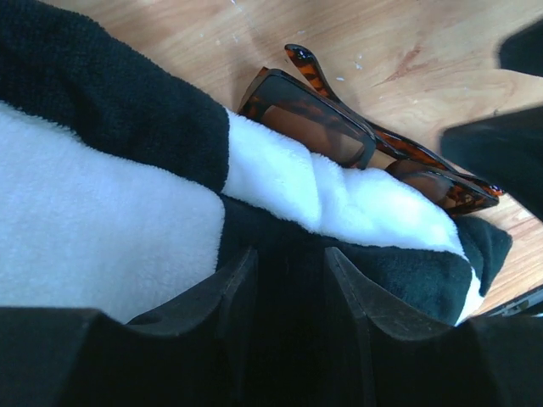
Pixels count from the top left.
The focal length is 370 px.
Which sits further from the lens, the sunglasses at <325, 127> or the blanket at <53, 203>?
sunglasses
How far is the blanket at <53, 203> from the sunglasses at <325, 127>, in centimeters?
11.1
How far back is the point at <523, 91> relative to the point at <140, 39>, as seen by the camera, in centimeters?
4.0
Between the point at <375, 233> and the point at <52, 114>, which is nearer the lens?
point at <52, 114>
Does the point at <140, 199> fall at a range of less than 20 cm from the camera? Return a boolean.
True
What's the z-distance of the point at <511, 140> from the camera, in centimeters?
10.4
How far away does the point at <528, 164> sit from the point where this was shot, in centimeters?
10.7
